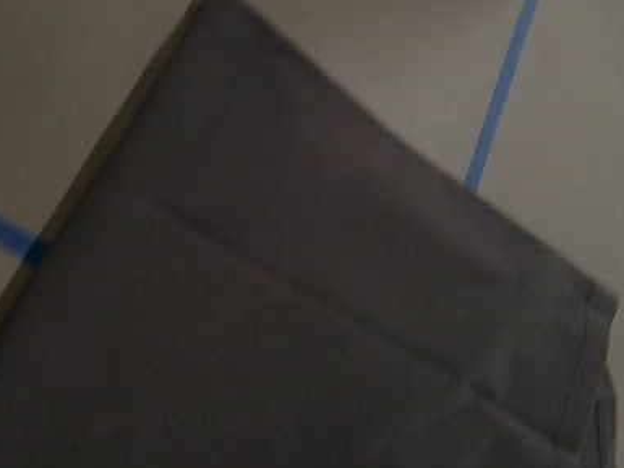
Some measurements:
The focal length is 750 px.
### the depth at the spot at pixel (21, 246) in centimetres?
I'd say 25.6 cm.

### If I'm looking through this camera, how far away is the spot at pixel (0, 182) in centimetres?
The depth is 25.2 cm.

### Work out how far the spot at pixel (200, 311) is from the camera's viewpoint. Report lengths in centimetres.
That's 28.5 cm.

